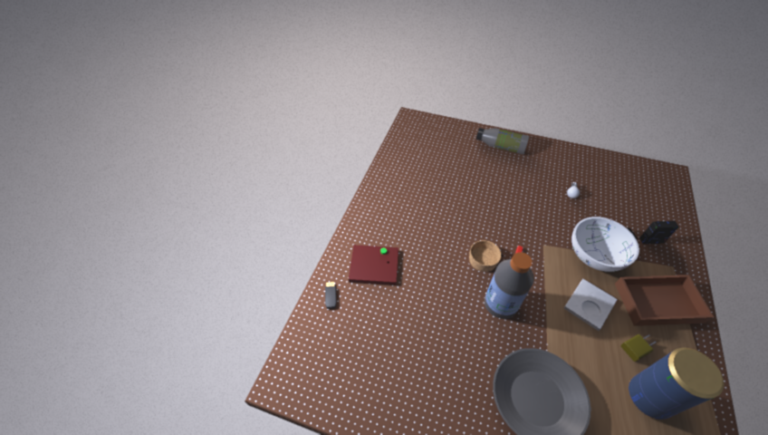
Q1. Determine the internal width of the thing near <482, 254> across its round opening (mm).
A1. 56 millimeters.

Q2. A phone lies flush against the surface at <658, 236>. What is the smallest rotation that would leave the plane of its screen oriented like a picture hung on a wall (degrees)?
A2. 0°.

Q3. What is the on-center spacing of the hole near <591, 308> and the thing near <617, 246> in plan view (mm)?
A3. 126 millimeters.

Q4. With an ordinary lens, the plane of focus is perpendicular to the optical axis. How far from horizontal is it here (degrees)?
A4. 39°.

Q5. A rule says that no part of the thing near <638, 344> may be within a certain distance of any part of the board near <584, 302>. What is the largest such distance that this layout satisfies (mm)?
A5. 38 millimeters.

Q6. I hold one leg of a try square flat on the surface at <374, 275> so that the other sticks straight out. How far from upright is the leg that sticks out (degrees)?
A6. 0°.

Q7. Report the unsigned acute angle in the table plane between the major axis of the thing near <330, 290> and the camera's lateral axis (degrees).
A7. 84°.

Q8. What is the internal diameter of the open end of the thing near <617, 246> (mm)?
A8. 108 millimeters.

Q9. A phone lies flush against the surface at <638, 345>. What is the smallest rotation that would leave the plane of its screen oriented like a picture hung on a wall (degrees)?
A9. 90°.

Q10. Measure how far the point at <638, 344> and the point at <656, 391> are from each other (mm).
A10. 107 millimeters.

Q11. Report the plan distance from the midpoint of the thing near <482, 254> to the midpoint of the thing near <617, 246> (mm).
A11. 220 millimeters.

